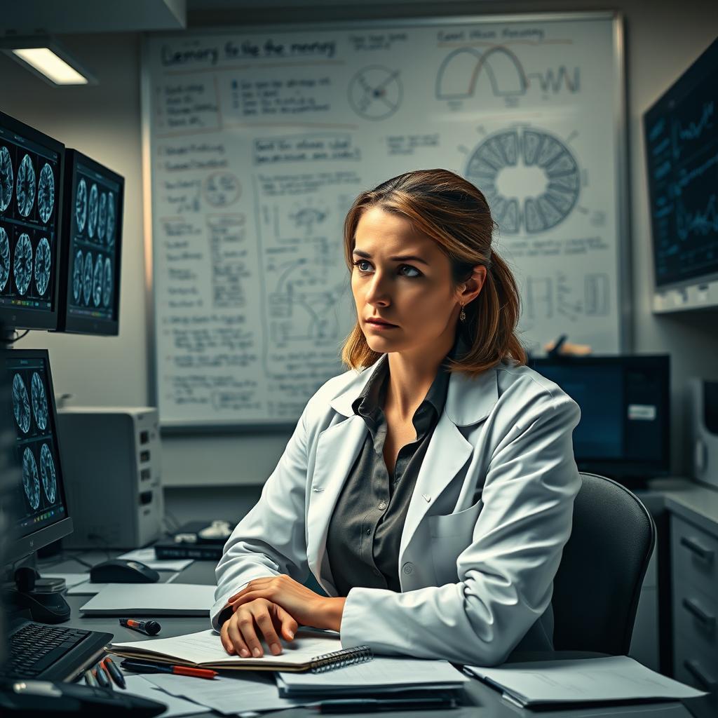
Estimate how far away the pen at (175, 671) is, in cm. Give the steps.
Edges: (121, 664), (216, 676)
Physical span across the view ≈ 13.1 cm
Span in pixels = √((216 - 121)² + (676 - 664)²) = 96 px
Focal length ≈ 770 px
Depth = focal length · physical span / span in pixels = 770 · 13.1 / 96 = 105.1 cm
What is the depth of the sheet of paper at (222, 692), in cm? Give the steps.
Edges: (146, 676), (297, 705)
Physical span across the view ≈ 19.4 cm
Span in pixels = √((297 - 146)² + (705 - 676)²) = 154 px
Depth = focal length · physical span / span in pixels = 770 · 19.4 / 154 = 97.0 cm
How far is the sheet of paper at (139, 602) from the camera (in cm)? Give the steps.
Edges: (87, 602), (214, 601)
Physical span across the view ≈ 24.0 cm
Span in pixels = √((214 - 87)² + (602 - 601)²) = 127 px
Depth = focal length · physical span / span in pixels = 770 · 24.0 / 127 = 145.5 cm
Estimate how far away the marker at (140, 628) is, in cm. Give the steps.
Edges: (120, 624), (161, 627)
Physical span across the view ≈ 6.9 cm
Span in pixels = √((161 - 120)² + (627 - 624)²) = 41 px
Depth = focal length · physical span / span in pixels = 770 · 6.9 / 41 = 129.6 cm
